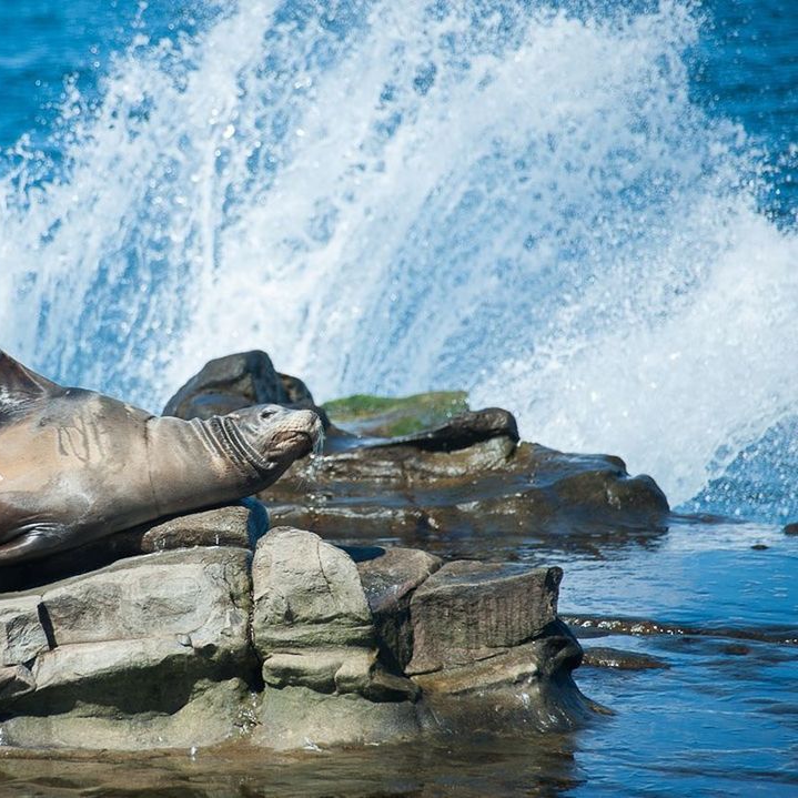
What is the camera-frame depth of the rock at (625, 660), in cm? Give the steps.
Opposite edges: (582, 656), (669, 665)
Physical size across the view ≈ 33.4 cm
Size in the image = sqrt((669 - 582)^2 + (665 - 656)^2) = 87 px
Focal length ≈ 3240 px
Distance from the camera = focal length * physical size / size in the image = 3240 * 33.4 / 87 = 1243.9 cm
